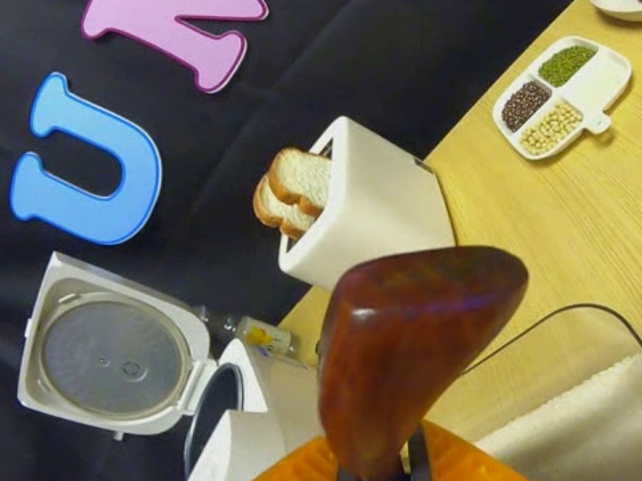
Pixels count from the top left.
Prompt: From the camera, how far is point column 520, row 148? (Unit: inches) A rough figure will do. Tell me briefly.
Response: The depth is 16 inches.

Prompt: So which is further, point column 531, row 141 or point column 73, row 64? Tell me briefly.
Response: Probably point column 73, row 64.

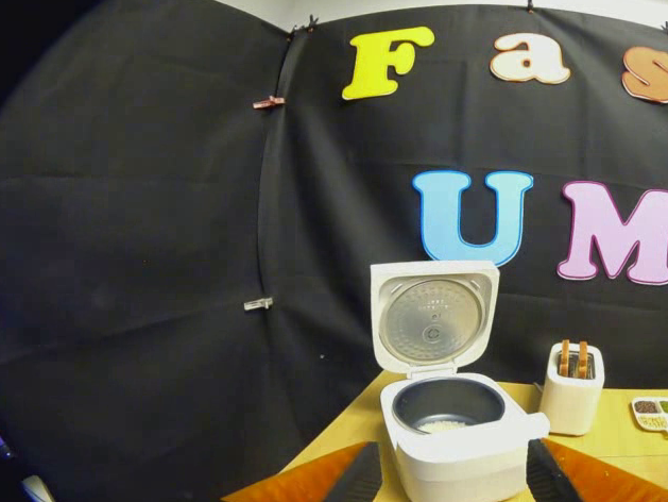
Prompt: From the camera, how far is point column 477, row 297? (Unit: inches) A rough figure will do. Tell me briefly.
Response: The depth is 23 inches.

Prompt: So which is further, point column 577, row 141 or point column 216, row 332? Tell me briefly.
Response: Probably point column 216, row 332.

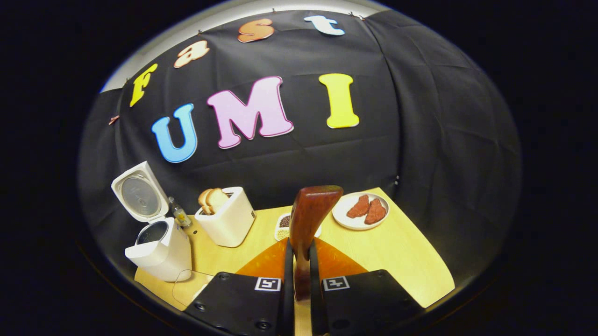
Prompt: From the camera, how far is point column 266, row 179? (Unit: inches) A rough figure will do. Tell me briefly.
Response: The depth is 27 inches.

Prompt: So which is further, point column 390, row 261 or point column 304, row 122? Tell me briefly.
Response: Probably point column 304, row 122.

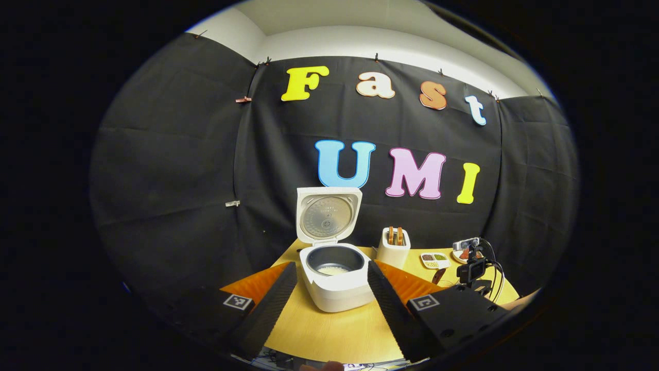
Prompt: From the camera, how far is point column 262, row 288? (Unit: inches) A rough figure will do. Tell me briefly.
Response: The depth is 4 inches.

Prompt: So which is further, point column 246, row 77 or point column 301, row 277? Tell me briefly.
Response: Probably point column 246, row 77.

